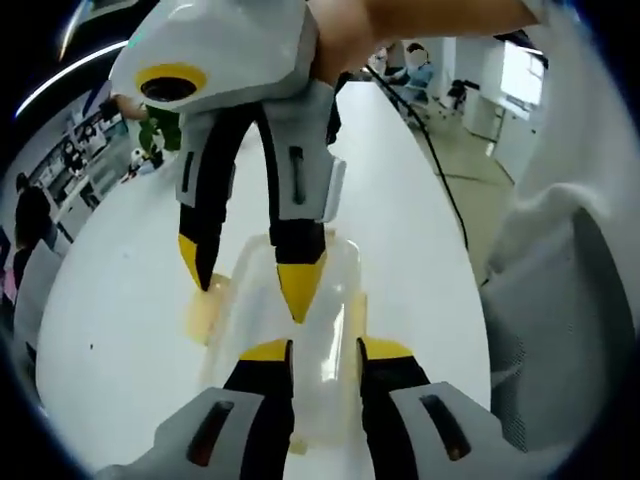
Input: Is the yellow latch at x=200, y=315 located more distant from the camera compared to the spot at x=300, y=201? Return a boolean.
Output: true
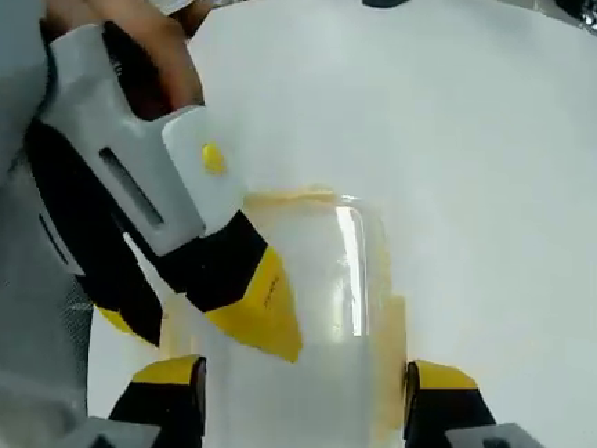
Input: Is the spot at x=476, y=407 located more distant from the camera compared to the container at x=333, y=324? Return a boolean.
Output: false
